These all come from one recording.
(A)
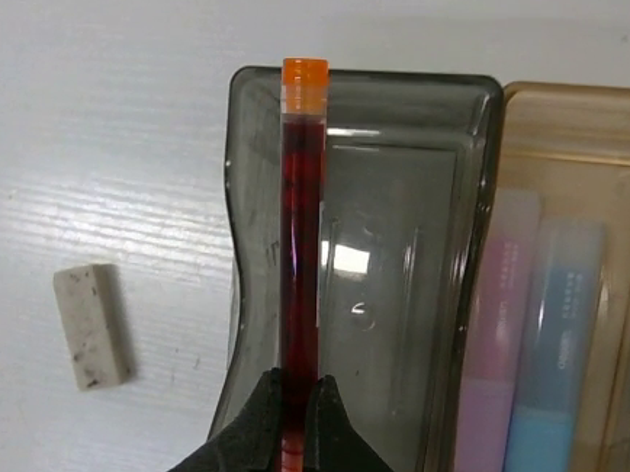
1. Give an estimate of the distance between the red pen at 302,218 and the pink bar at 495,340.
117 millimeters
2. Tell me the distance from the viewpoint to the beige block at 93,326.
246 millimeters
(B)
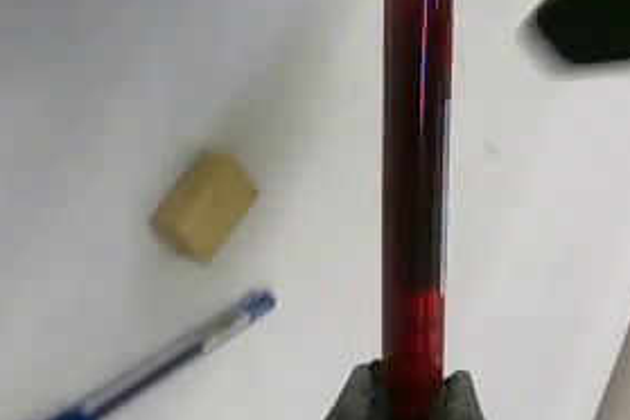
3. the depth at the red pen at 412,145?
127 millimeters
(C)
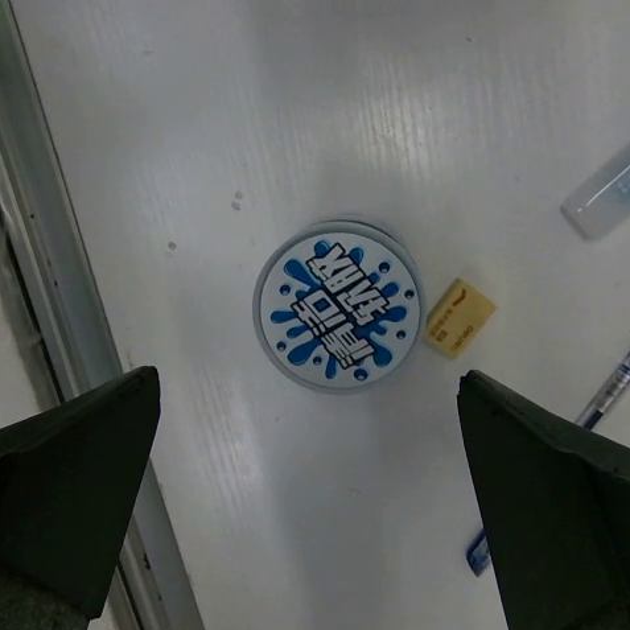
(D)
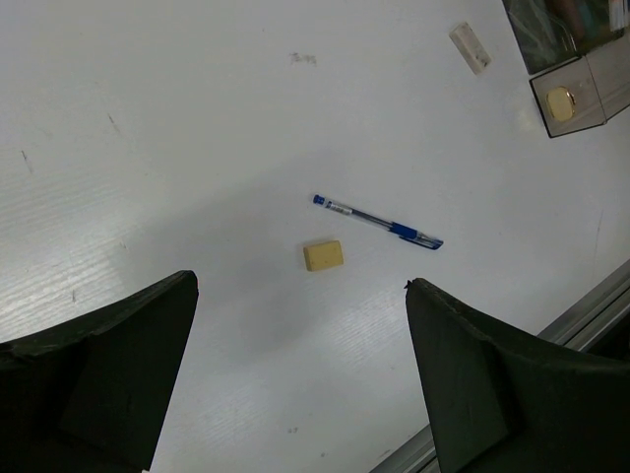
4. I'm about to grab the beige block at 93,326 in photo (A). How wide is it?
23 millimeters
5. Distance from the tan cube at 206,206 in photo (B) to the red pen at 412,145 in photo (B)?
174 millimeters
